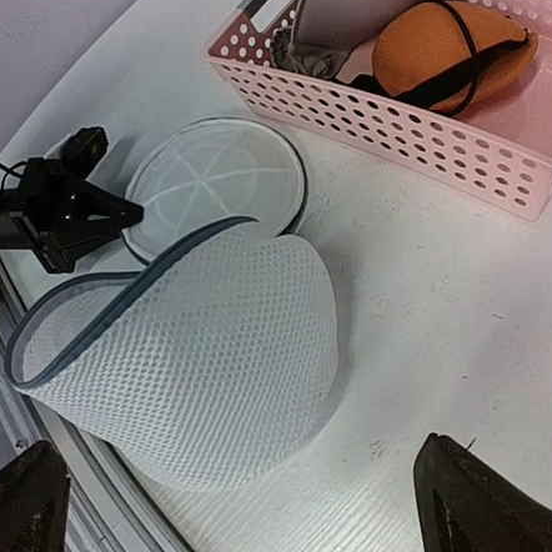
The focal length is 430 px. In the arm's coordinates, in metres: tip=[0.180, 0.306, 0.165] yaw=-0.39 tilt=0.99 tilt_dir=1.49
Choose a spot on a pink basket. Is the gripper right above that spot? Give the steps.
Pink basket: pixel (503, 152)
Where the gripper would land: (363, 453)
Gap right in the picture ~ 0.110 m
Gap up in the picture ~ 0.142 m
Picture right, in the arm's axes = (cos(yaw), sin(yaw)) = (cos(-0.39), sin(-0.39)) = (0.925, -0.380)
Picture up, in the arm's axes = (-sin(yaw), cos(yaw)) = (0.380, 0.925)
Move = gap right * picture right + gap up * picture up = 0.110 * (0.925, -0.380) + 0.142 * (0.380, 0.925) = (0.156, 0.090) m
Target = tip + move = (0.180, 0.306) + (0.156, 0.090) = (0.336, 0.396) m
Length of the move = sqrt(0.156**2 + 0.090**2) = 0.180 m
Lined up (within 0.02 m)? 0.180 >= 0.02, so no
